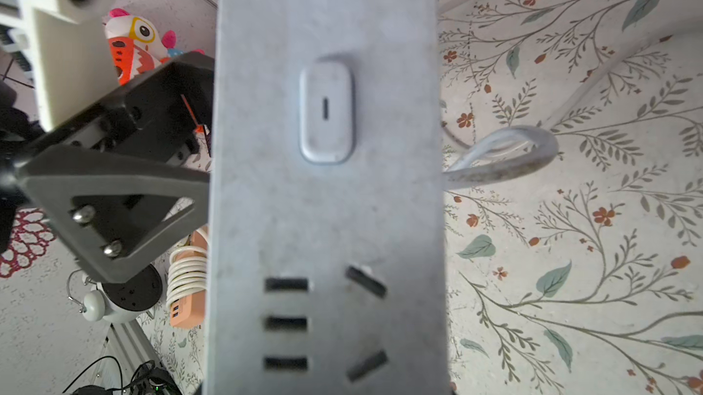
[request] Give your best guess for how wide the switch at [326, 85] is. (Unit: millimeters) Reply in plain English.
[reply] Approximately 10 mm.
[request] Report the longest visible dimension of the switch at [326, 85]. (Unit: millimeters) Reply in plain English.
[reply] Maybe 19 mm.
